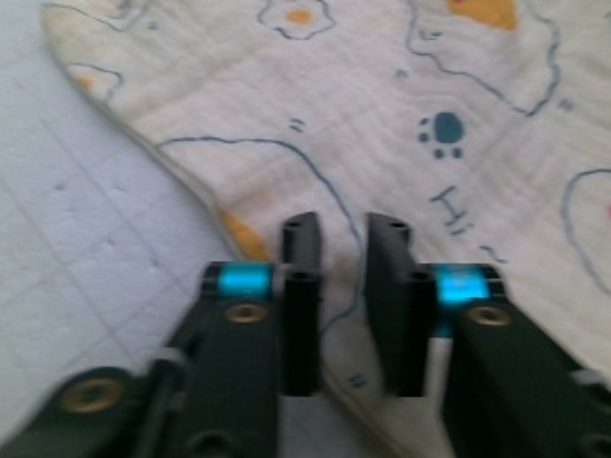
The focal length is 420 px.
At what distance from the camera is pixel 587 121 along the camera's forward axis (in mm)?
154

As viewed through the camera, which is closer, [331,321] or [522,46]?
[331,321]

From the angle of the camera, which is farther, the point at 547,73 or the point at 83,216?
the point at 547,73

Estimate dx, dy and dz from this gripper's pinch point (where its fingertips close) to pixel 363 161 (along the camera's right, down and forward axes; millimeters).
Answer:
(10, -30, 22)

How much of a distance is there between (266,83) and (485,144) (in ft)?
0.262

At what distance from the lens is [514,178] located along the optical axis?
13.8 cm

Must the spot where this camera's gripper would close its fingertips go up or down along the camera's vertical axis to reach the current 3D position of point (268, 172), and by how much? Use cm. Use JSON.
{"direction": "up", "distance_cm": 2.3}

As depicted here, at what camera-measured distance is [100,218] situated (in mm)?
119

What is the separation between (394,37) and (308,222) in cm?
10.4

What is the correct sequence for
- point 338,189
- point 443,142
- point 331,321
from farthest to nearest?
1. point 443,142
2. point 338,189
3. point 331,321

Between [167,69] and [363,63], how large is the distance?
0.072 m

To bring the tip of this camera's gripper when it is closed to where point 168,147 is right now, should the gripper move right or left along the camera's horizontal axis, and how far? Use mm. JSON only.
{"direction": "left", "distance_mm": 52}

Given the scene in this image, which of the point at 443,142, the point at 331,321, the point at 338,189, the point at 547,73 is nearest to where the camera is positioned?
the point at 331,321

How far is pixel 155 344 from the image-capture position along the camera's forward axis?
10.4 cm

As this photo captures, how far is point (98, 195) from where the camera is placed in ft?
0.401

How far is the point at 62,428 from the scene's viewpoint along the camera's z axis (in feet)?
0.160

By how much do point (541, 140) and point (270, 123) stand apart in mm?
96

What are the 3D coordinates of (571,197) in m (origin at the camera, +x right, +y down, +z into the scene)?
(0.088, -0.010, 0.137)

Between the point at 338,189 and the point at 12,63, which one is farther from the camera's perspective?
the point at 12,63

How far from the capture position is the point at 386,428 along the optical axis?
0.086 metres

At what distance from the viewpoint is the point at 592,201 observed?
5.37 inches

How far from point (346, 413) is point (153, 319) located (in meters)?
0.054

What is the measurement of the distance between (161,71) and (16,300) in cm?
8.8

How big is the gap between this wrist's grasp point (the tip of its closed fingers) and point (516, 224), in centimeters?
6.0

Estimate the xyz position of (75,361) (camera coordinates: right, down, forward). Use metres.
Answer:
(-0.056, 0.033, 0.100)

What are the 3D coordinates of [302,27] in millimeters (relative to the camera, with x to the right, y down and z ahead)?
(-1, -78, 160)

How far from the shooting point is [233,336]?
62 millimetres
